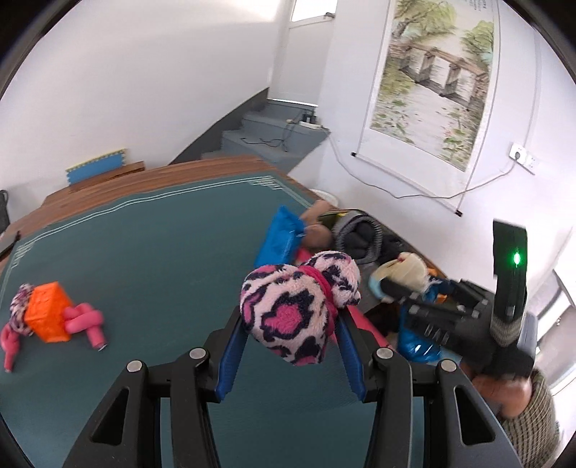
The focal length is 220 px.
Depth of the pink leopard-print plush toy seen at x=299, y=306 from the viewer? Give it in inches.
Close to 3.7 in.
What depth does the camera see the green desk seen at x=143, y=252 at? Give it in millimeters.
About 287 mm.
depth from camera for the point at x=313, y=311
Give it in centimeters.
The camera is 9.3 cm from the point at x=313, y=311.
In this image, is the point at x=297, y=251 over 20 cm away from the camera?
Yes
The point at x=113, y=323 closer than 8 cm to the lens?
No
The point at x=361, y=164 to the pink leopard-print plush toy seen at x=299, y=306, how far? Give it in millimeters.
My estimate is 1408 mm.
